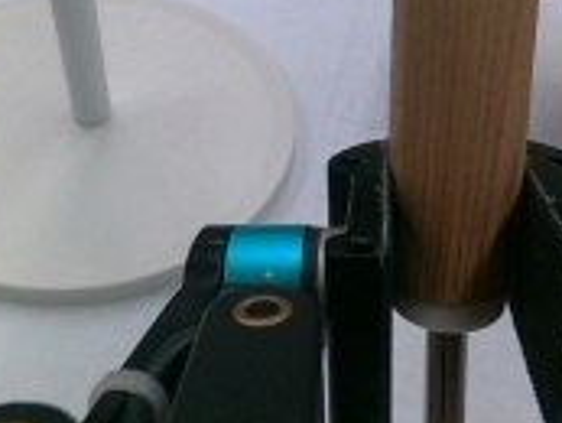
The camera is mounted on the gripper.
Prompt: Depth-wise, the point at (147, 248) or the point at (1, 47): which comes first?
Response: the point at (147, 248)

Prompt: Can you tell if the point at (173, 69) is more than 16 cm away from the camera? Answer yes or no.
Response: yes

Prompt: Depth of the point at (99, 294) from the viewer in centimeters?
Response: around 32.2 cm

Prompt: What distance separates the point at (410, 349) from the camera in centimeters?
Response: around 32.0 cm

